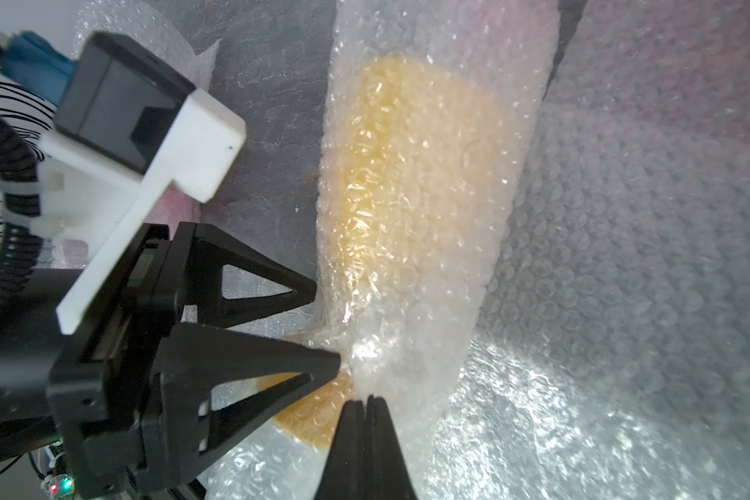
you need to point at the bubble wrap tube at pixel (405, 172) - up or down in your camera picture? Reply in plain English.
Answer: To point straight at the bubble wrap tube at pixel (405, 172), the robot's hand shifts in its camera picture up.
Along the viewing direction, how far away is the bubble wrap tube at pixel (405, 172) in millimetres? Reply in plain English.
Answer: Measured from the camera, the bubble wrap tube at pixel (405, 172) is 123 mm away.
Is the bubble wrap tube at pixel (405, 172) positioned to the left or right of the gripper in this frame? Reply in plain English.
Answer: From the hand's current position, the bubble wrap tube at pixel (405, 172) is to the right.
